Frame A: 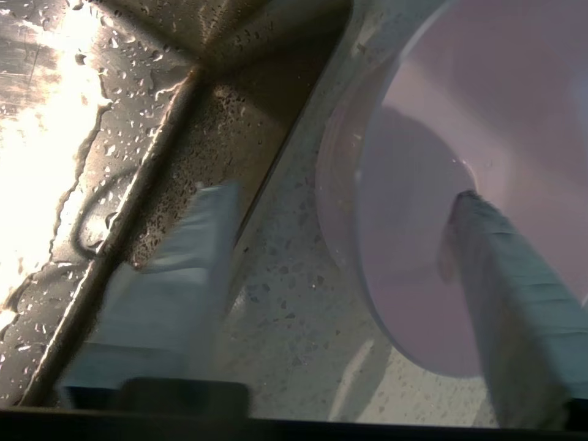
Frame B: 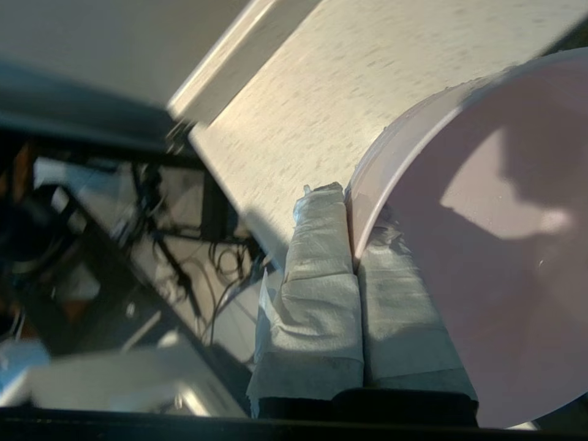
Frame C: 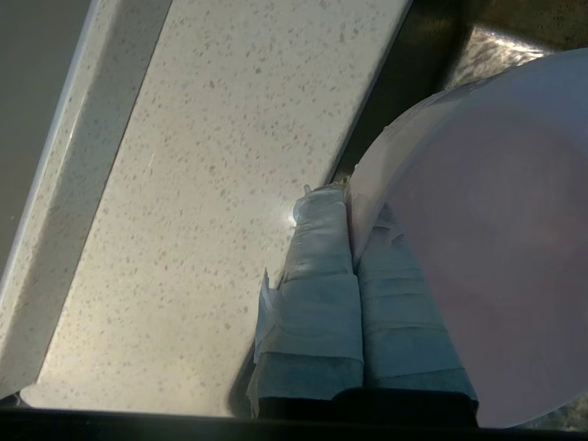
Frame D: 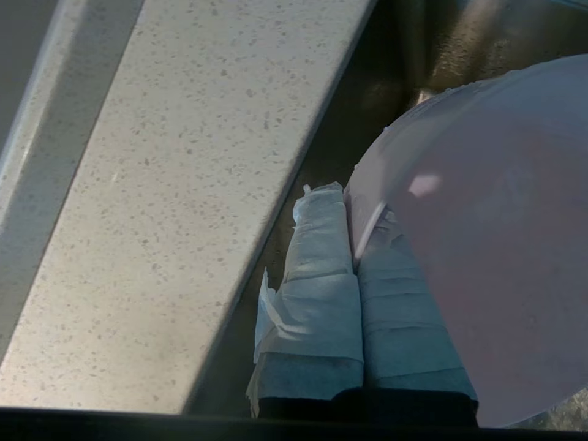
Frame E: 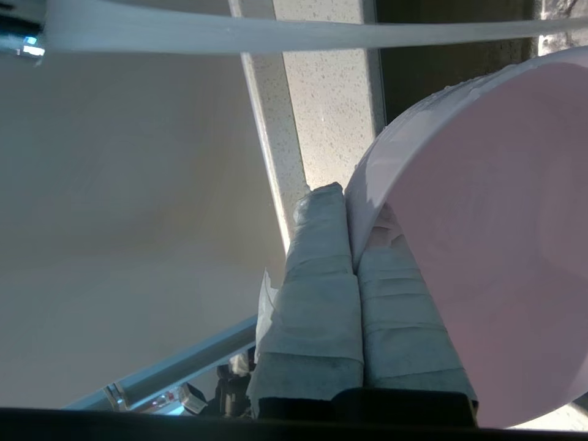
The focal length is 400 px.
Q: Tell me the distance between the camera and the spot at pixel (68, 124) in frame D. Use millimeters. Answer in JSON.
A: {"value_mm": 277}
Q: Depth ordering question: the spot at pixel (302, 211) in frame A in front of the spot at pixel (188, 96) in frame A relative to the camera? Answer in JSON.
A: {"value": true}
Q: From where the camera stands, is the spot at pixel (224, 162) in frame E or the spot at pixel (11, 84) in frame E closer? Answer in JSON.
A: {"value": "spot at pixel (11, 84) in frame E"}
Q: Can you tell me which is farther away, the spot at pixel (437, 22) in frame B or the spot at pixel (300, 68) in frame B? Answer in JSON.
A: {"value": "spot at pixel (300, 68) in frame B"}
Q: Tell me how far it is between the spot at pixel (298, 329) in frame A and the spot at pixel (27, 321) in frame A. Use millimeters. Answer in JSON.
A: {"value_mm": 264}
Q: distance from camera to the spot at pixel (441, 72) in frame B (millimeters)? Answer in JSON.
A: {"value_mm": 283}
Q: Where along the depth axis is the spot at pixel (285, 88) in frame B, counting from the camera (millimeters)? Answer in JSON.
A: {"value_mm": 339}
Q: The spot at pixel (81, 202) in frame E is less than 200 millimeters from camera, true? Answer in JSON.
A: {"value": false}
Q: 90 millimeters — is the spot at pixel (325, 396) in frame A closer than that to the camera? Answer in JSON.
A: {"value": false}
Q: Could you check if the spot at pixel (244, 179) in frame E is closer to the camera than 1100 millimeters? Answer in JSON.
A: {"value": true}
